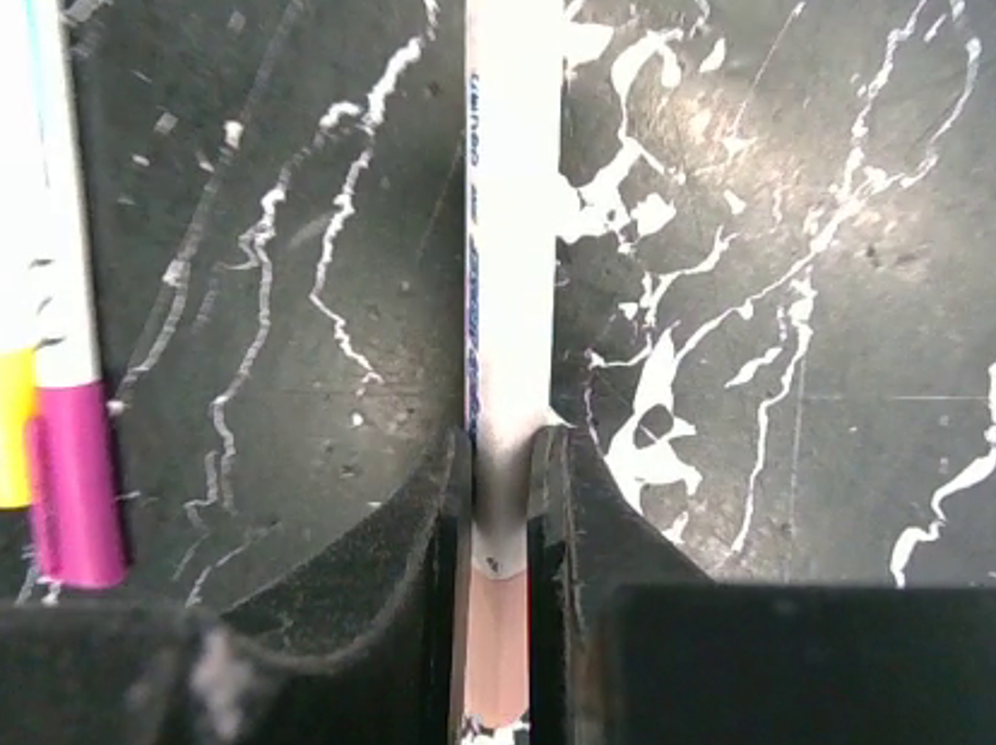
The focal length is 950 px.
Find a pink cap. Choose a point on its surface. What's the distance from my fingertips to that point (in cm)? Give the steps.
Where the fingertips would meet: pixel (510, 444), depth: about 14.9 cm
Pink cap: pixel (75, 527), depth: about 17.9 cm
Ahead = object depth - fingertip depth = 17.9 - 14.9 = 3.0 cm
Right of the fingertips: about -8.5 cm
Down from the fingertips: about 1.9 cm
Total distance = sqrt(ahead^2 + right^2 + down^2) = sqrt(3.0^2 + (-8.5)^2 + 1.9^2) = 9.2 cm
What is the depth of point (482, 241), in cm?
13.1
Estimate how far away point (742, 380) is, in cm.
18.5
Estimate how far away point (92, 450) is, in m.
0.179
